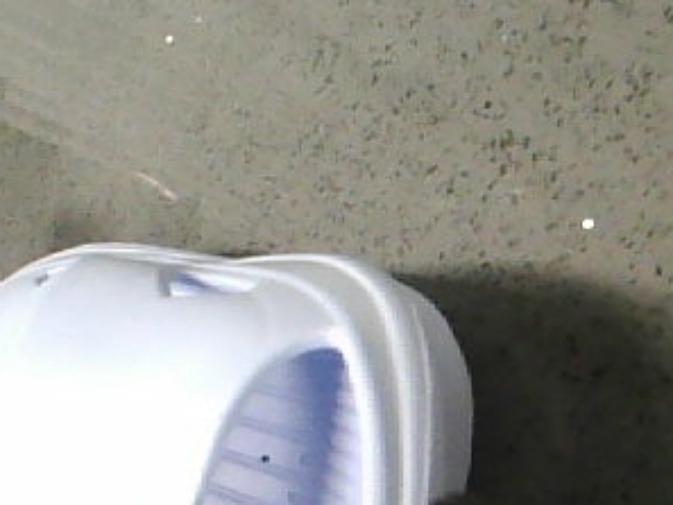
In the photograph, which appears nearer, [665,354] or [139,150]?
[665,354]

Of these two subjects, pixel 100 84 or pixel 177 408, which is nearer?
pixel 177 408

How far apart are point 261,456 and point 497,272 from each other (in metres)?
0.098

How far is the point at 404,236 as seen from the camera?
32.8 cm

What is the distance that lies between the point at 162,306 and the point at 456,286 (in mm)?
88

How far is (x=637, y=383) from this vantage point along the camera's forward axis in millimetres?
241

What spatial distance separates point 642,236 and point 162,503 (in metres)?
0.124

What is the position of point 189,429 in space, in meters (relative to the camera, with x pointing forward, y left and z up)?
(0.216, 0.029, -0.035)

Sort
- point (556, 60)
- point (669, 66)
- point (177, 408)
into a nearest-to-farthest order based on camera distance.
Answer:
1. point (177, 408)
2. point (669, 66)
3. point (556, 60)

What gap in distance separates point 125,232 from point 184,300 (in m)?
0.255

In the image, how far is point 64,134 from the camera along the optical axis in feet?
2.026

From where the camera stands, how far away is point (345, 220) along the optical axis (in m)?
0.356

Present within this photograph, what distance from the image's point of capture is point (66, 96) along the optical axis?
0.640 metres

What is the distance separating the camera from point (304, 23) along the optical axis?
432mm

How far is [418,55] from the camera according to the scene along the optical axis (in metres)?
0.359

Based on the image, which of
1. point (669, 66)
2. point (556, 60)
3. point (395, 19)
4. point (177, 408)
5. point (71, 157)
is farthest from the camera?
point (71, 157)

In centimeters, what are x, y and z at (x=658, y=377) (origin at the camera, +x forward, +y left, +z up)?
(23.8, -6.8, -2.7)

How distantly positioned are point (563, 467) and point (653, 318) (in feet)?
0.127

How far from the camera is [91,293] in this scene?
26.8 cm

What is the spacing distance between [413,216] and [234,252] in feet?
0.328

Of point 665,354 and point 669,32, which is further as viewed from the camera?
point 669,32

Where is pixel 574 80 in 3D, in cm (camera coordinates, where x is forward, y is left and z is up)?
(29.5, -6.2, 4.5)

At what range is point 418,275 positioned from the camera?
0.315 metres
